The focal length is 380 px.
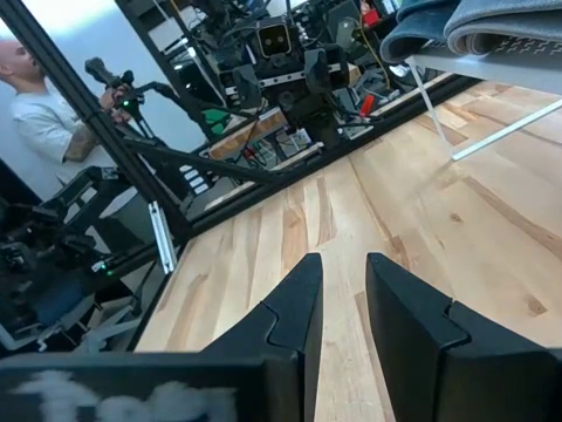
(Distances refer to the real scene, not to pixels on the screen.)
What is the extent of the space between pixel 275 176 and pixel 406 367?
719 mm

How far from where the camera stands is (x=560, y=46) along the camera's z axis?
0.640 feet

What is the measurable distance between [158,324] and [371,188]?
14.82 inches

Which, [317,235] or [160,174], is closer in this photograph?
[317,235]

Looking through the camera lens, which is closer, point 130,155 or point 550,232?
point 550,232

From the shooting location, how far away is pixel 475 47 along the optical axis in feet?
0.780

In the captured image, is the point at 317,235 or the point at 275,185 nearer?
the point at 317,235

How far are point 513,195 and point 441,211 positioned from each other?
0.247 ft

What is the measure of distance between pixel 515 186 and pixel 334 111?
0.418m

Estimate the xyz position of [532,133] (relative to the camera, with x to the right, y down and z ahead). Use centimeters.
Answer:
(31.4, -9.8, 44.5)

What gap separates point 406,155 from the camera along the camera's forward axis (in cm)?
59.4

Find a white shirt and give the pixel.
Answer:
(42, 123)

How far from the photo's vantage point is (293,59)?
56.8cm

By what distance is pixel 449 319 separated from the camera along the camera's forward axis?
65mm

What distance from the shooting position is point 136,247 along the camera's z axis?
93.0 cm

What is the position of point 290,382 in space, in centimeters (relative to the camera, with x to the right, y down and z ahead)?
(0.1, 2.1, 4.7)

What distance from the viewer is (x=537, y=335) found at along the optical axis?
238 millimetres

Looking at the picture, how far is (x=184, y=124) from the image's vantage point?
7.569 ft
